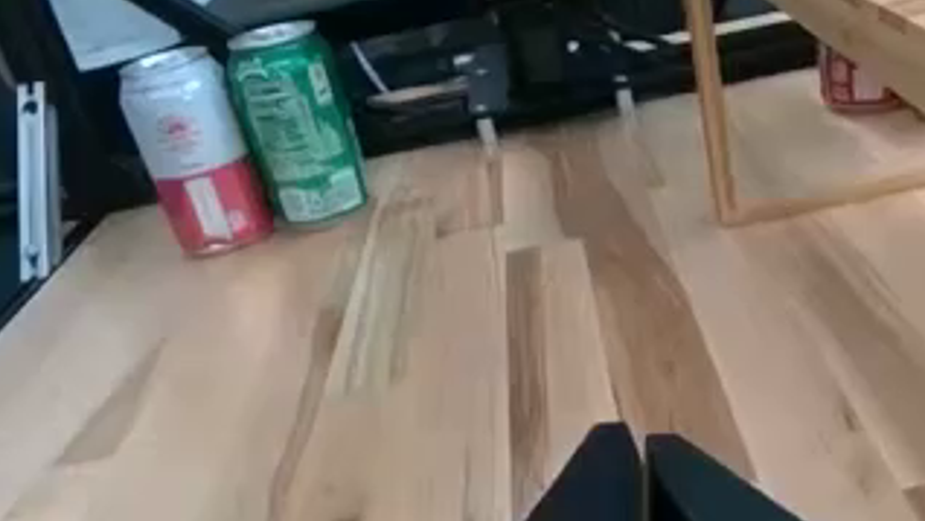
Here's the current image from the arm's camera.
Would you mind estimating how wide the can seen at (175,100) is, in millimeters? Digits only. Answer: 63
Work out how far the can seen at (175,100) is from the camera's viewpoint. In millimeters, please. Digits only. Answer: 568
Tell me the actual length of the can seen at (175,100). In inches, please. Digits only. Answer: 4.9
